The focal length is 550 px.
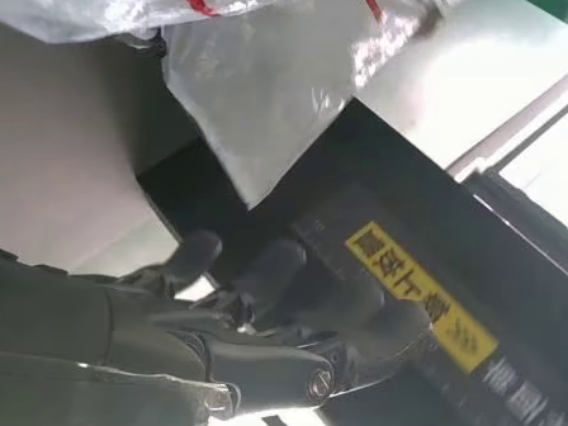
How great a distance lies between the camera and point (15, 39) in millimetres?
222

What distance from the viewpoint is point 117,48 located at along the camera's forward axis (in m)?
0.26

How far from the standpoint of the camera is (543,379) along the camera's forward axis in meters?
0.23

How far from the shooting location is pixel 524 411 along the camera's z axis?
0.730 feet

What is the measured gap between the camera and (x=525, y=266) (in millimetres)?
244

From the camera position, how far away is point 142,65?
0.885ft
